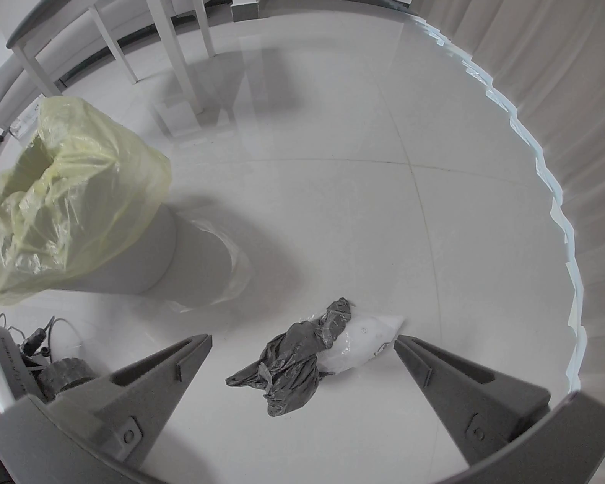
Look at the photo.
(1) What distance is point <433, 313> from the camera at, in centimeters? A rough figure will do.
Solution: Approximately 29cm.
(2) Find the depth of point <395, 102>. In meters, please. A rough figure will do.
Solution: 0.45m, roughly.
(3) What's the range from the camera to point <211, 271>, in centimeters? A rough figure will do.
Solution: The camera is 30cm from point <211, 271>.
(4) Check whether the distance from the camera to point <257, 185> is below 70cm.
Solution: yes
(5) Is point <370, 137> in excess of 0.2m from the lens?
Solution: yes
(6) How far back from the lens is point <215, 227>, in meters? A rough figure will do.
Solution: Point <215, 227> sits about 0.33m away.
